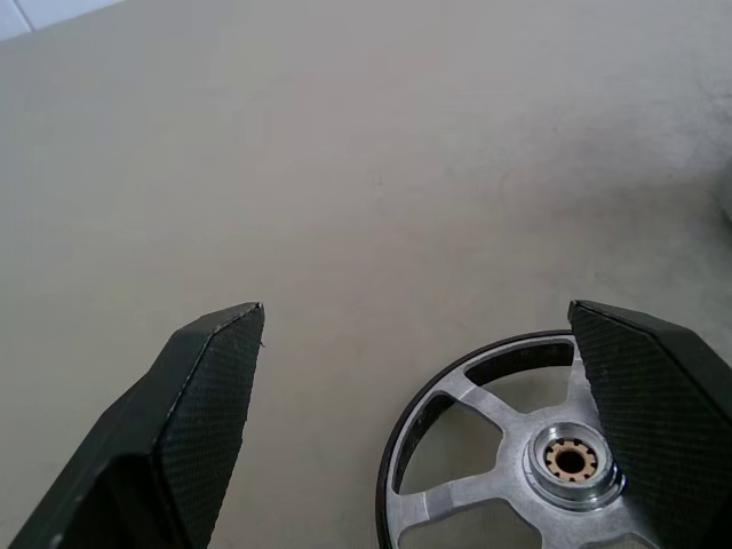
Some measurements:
- Point (348, 185): less than 16 cm from camera?
- No
- Distance from camera to point (486, 256) minus distance to point (495, 413): what is it in cm?
- 5.5 cm
- Which is farther away in this picture, point (472, 244) or the rotor @ (515, 459)?
- Point (472, 244)
- Which object has the greater depth, point (598, 225) or point (196, 507)?
- Point (598, 225)
- What distance is point (649, 88) from the camera at in cm?
- 22.8 cm
- What's the straight distance from point (495, 413) over to the rotor @ (515, 459) in cm?
- 1.2 cm
